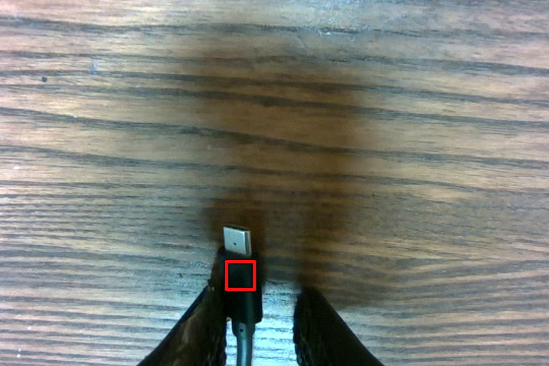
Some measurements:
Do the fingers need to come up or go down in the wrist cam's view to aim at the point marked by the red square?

up

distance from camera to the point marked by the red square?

roughly 8.8 cm

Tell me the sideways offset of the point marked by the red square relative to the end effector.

0.8 cm left

